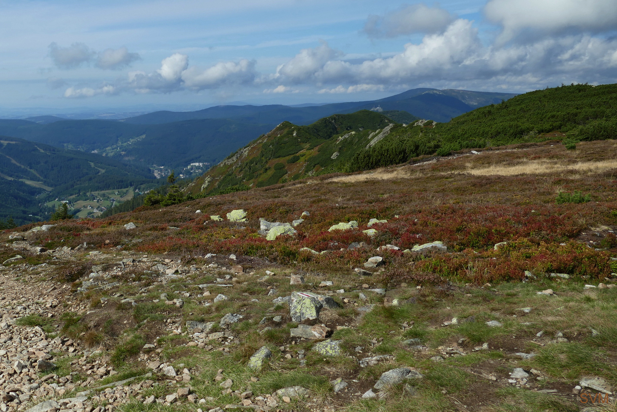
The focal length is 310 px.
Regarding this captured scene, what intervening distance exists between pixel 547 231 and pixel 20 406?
56.4 feet

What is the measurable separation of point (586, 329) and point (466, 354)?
2.26m

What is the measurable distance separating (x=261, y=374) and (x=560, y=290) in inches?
323

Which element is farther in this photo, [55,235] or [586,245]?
[55,235]

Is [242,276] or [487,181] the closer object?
[242,276]

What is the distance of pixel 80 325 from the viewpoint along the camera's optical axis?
8.91 m

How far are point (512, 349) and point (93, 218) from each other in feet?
120

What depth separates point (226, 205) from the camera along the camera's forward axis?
1225 inches

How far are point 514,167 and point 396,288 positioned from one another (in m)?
30.3

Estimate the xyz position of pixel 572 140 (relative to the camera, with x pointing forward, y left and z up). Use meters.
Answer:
(44.28, -38.19, 9.44)

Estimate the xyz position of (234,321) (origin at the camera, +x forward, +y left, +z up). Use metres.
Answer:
(8.37, 2.01, -3.15)

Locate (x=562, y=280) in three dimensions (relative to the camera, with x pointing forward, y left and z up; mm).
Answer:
(8906, -7383, -2164)

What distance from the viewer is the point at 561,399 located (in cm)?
415

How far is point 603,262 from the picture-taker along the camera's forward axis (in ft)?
29.9

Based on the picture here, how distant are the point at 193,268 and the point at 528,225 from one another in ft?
49.0

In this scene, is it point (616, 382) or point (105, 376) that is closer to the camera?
point (616, 382)

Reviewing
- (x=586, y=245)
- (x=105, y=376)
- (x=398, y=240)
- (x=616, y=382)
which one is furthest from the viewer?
(x=398, y=240)

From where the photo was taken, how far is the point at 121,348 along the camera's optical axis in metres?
7.68

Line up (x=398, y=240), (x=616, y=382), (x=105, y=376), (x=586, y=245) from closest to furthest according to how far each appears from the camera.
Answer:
1. (x=616, y=382)
2. (x=105, y=376)
3. (x=586, y=245)
4. (x=398, y=240)

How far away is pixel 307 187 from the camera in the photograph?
128ft

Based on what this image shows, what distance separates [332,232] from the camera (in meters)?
16.3

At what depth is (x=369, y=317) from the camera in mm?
7945

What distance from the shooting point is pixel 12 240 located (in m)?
21.2
